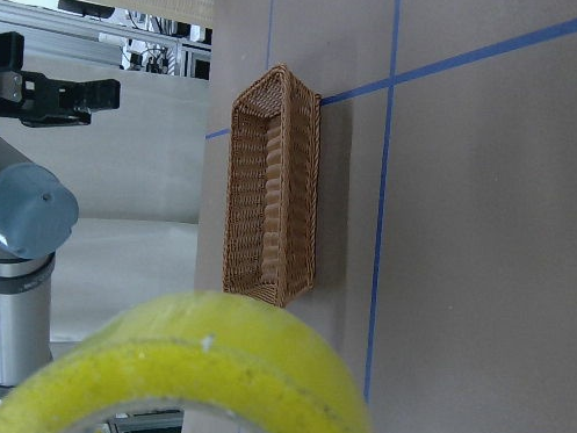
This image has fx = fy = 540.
Q1. Tell me how far it is between point (446, 247) and point (439, 57). In cm, please. Reply in plain English.
A1. ~18.8 cm

Q2. Between point (489, 329) and point (433, 81), which is nearer the lens? Reply in plain English.
A2. Looks like point (489, 329).

Q3. Find out if point (439, 57) is farther than 94 cm from the camera
A3. No.

Q4. nearer the camera? point (484, 354) or point (217, 125)
Reply in plain English.
A4. Point (484, 354) is the nearer one.

